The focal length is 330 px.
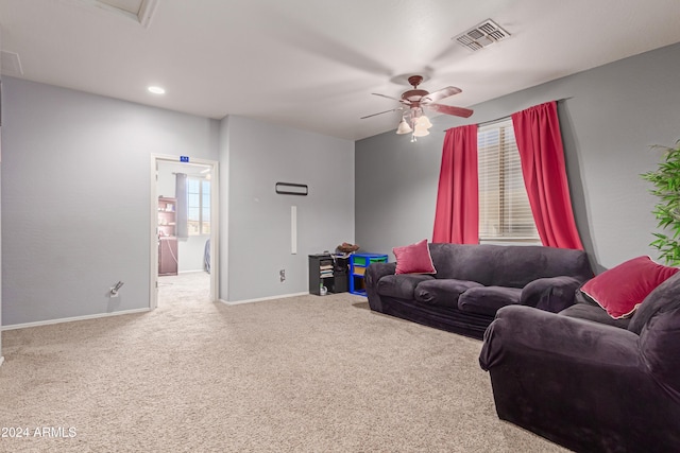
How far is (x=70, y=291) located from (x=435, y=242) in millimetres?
4584

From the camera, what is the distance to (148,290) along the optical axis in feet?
14.4

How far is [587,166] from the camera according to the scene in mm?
3420

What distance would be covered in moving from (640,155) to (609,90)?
0.71 meters

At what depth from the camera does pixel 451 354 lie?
283 centimetres

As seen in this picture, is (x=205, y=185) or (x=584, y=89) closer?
(x=584, y=89)

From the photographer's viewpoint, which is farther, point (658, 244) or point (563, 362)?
point (658, 244)

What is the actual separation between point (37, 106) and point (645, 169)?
20.6ft

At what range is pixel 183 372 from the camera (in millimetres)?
2494

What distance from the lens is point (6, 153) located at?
3564 mm

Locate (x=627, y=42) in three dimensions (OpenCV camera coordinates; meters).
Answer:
(2.51, -1.61, 2.91)

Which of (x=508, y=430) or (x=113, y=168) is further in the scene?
(x=113, y=168)

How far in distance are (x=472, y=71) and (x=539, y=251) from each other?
2.03 metres

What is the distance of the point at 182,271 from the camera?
8.10 meters

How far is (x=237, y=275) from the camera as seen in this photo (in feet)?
15.8

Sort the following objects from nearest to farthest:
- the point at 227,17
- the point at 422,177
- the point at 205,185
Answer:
the point at 227,17 → the point at 422,177 → the point at 205,185

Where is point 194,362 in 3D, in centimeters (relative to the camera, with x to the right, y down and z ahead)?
(-117, 110, 269)

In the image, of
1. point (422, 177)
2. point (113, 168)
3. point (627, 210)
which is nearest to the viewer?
point (627, 210)

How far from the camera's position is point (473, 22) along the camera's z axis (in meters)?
2.61

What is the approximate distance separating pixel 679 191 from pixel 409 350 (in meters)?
2.58

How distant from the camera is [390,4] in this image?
241 centimetres

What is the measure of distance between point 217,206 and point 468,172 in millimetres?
3581

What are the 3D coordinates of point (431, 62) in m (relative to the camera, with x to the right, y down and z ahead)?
(0.90, -1.61, 3.26)
